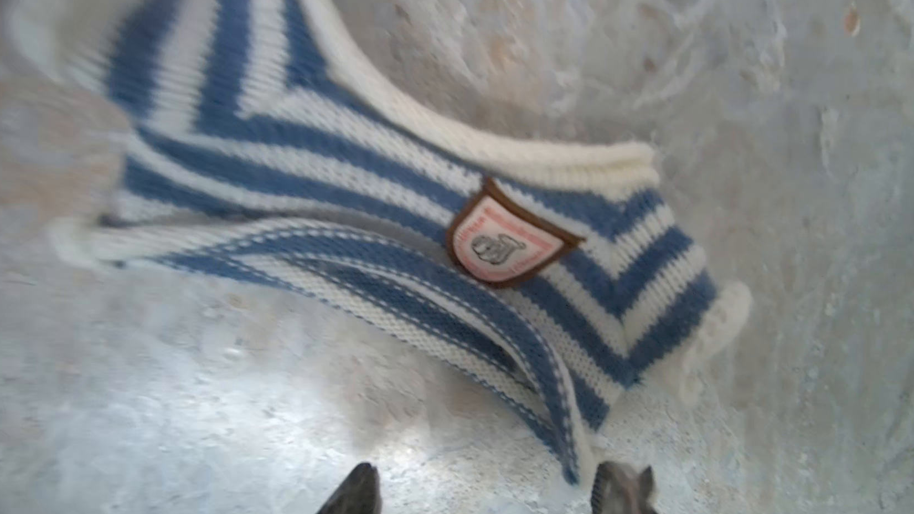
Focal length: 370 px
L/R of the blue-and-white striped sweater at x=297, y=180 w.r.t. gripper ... Left
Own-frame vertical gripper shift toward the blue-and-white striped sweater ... Up
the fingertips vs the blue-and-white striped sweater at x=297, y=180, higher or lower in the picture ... Lower
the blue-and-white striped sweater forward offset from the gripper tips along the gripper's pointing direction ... 5 cm
